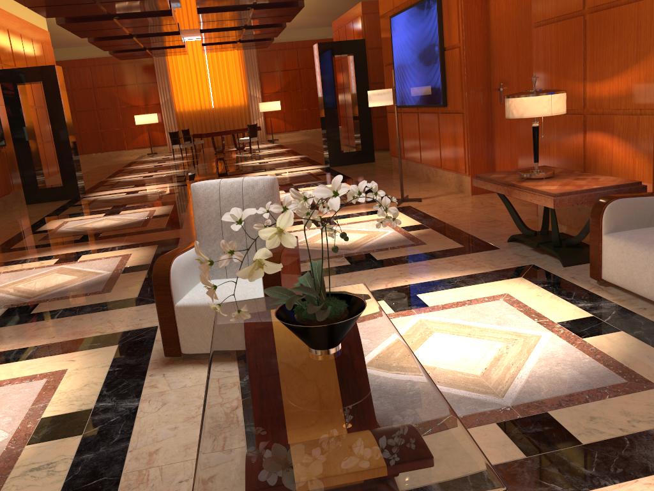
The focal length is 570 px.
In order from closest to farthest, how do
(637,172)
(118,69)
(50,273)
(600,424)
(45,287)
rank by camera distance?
(600,424)
(637,172)
(45,287)
(50,273)
(118,69)

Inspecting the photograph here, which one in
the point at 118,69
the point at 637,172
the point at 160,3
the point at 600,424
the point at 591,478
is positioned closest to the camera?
the point at 591,478

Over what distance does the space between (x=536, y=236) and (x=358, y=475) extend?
3735 millimetres

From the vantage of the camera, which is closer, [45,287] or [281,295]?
[281,295]

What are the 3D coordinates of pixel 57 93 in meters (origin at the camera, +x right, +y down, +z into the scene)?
(-5.00, -2.39, 10.48)

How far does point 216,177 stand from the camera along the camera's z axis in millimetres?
12084

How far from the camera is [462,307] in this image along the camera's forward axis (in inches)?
143

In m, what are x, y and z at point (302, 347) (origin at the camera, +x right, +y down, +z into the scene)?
(-0.09, 0.47, 2.12)

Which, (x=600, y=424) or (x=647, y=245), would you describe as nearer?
(x=600, y=424)

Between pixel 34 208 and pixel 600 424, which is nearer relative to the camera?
pixel 600 424

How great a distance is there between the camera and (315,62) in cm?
1168

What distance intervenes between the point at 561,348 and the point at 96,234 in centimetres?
599

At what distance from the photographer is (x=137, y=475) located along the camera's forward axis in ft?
7.42

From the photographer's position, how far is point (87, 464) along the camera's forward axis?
2.37 m

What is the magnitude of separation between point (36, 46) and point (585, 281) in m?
13.7

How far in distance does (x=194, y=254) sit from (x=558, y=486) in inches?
91.1

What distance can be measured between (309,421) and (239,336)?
0.73m

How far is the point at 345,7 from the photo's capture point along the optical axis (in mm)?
18181

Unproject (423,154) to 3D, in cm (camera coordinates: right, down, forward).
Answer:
(147, -104, 862)

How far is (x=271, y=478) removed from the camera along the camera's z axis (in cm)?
139

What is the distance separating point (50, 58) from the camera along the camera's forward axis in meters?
14.5

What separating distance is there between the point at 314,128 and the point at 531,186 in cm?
1937

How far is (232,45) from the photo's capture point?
17.3 metres
